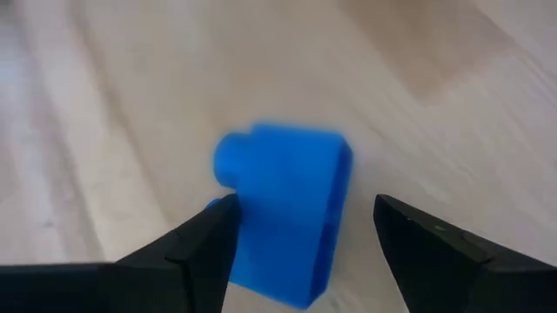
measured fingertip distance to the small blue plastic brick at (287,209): 0.01 m
